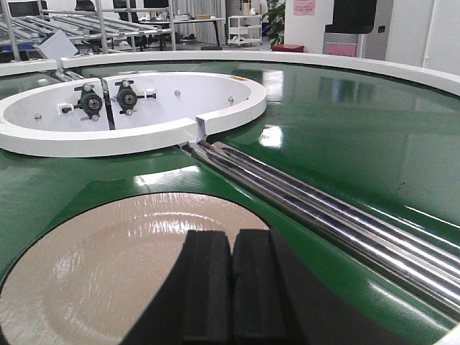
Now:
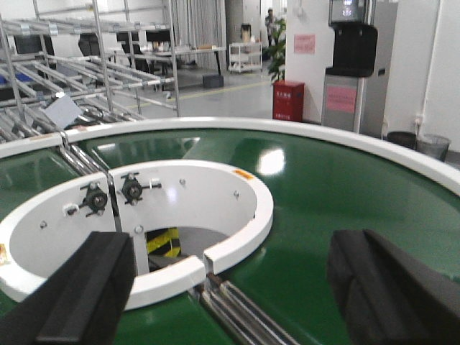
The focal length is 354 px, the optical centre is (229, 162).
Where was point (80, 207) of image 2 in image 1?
[75, 107]
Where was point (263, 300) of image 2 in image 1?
[253, 151]
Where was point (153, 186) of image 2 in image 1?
[148, 96]
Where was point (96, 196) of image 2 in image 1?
[91, 98]
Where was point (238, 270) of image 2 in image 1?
[231, 137]
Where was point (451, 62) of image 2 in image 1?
[451, 18]
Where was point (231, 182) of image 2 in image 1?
[225, 87]
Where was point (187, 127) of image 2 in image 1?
[184, 59]
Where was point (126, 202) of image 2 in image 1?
[120, 111]
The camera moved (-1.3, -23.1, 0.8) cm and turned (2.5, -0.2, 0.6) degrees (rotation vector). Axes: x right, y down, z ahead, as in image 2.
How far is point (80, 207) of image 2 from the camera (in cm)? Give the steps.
Match in image 1: (75, 107)
Lens distortion: small
Corrected for the turn = (75, 107) rotated by (-2.5, 0.2, -0.6) degrees = (77, 124)
Disparity in y = 124 - 207 = -83 px
Pixels from centre = 124 - 162 = -38 px
Depth = (focal length * move down - pixels from centre * move ahead) / disparity = (354 * (-23.1) - (-38) * 0.8) / (-83) = (-8177.4 - (-30.4)) / (-83) = -8147 / (-83) = 98.2 cm
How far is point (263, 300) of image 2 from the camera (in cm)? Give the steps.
Match in image 1: (253, 151)
Lens distortion: small
Corrected for the turn = (253, 151) rotated by (-2.5, 0.2, -0.6) degrees = (254, 166)
Disparity in y = 166 - 300 = -134 px
Pixels from centre = 166 - 162 = 4 px
Depth = (focal length * move down - pixels from centre * move ahead) / disparity = (354 * (-23.1) - 4 * 0.8) / (-134) = (-8177.4 - 3.2) / (-134) = -8180.6 / (-134) = 61.0 cm
